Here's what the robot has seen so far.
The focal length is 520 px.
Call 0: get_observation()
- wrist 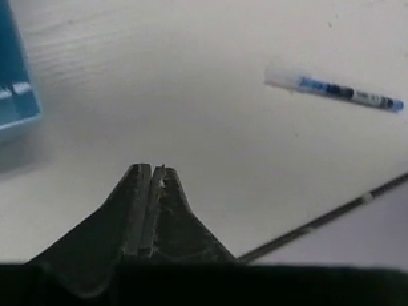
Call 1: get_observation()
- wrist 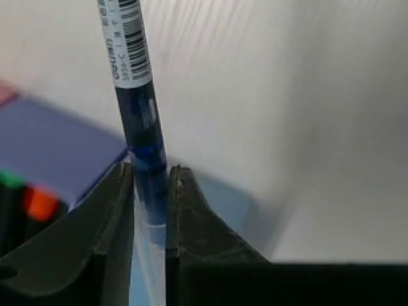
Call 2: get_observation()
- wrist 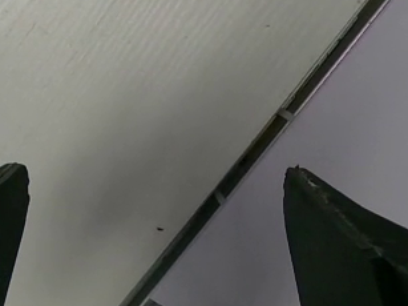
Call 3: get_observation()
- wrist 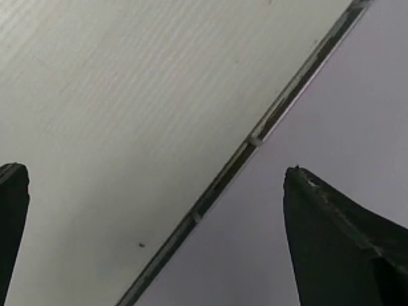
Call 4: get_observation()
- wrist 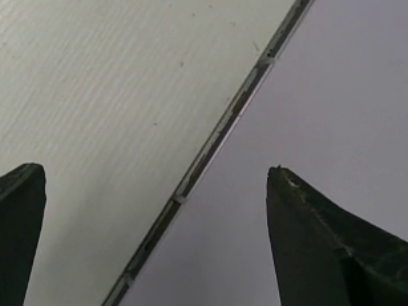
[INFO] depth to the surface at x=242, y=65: 30.1 cm
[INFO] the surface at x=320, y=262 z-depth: 9.6 cm
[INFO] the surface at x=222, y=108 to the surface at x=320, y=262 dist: 20.9 cm
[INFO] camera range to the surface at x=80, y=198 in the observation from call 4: 27.7 cm
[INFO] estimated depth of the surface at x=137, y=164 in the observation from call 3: 27.7 cm
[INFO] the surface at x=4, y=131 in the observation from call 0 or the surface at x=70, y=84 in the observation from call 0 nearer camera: the surface at x=4, y=131 in the observation from call 0
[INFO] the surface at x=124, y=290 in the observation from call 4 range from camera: 29.1 cm
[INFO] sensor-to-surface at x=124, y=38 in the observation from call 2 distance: 23.0 cm
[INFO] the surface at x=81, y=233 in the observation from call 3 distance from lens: 27.8 cm
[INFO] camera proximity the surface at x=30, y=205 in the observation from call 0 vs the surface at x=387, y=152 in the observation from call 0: the surface at x=30, y=205 in the observation from call 0
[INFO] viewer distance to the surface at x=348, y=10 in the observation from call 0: 47.8 cm
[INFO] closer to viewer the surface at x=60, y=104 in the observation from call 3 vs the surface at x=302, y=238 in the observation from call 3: the surface at x=302, y=238 in the observation from call 3
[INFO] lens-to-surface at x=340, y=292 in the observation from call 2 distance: 10.1 cm
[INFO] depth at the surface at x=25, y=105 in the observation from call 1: 28.9 cm
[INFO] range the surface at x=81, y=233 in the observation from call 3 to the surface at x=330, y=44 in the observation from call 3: 16.9 cm
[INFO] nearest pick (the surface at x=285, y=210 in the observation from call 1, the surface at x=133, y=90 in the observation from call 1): the surface at x=133, y=90 in the observation from call 1
